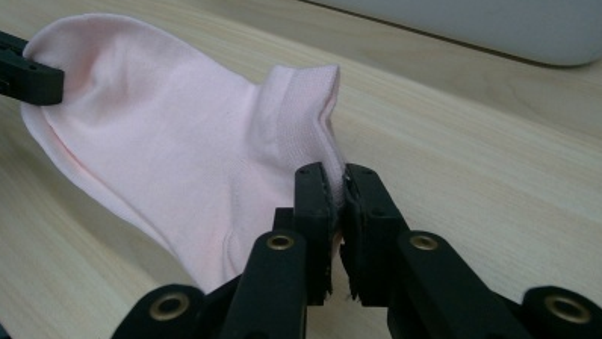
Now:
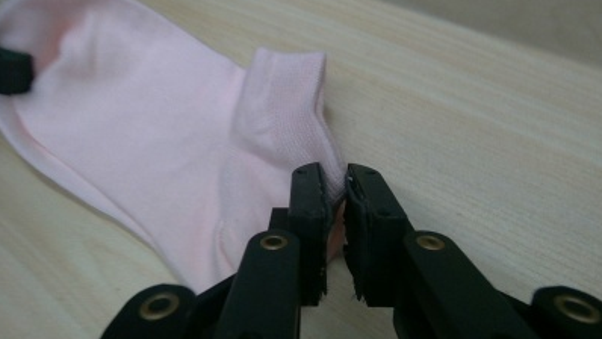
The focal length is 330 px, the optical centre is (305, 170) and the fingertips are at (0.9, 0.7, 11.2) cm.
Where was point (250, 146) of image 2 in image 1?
[259, 155]
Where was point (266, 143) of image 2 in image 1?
[273, 151]
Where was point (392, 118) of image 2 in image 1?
[362, 148]
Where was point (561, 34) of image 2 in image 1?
[490, 91]
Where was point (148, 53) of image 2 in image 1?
[171, 75]
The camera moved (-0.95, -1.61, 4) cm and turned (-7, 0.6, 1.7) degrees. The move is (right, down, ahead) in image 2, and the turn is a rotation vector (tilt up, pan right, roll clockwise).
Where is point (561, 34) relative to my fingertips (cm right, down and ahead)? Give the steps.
Same point in image 1: (490, 91)
Lens distortion: small
Without the rotation = (490, 91) rotated by (7, -0.6, -1.7) degrees = (489, 42)
Shift in x = 489 - 561 = -72 px
Pixels from centre = 489 - 305 = 184 px
Depth = (focal length * move right - pixels from centre * move ahead) / shift = (330 * (-0.95) - 184 * 4) / (-72) = (-313.5 - 736) / (-72) = -1049.5 / (-72) = 14.6 cm
Right of the camera ≈ 11.5 cm
Down from the camera ≈ -6.1 cm
Offset = (right, down, depth) - fingertips = (11.5, -6.1, 14.6) - (0.9, 0.7, 11.2) = (10.6, -6.8, 3.4) cm
Between the fingers? no
